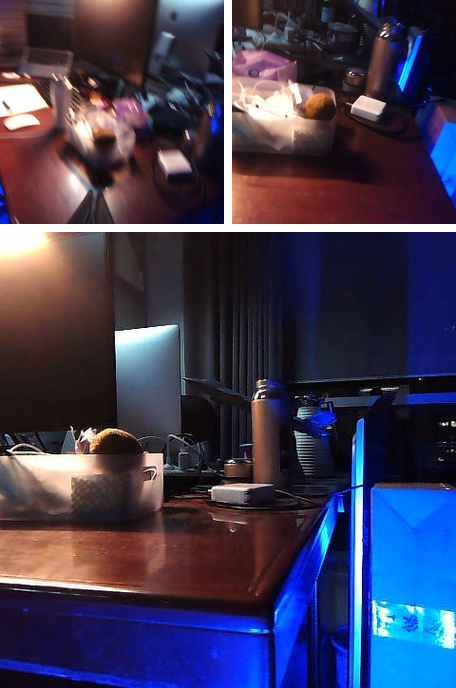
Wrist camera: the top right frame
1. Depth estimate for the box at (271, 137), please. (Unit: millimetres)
472 mm
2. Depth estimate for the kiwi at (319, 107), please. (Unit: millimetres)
462 mm
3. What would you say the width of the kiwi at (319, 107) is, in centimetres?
5.8 cm
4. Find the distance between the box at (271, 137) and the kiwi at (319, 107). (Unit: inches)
4.2 in
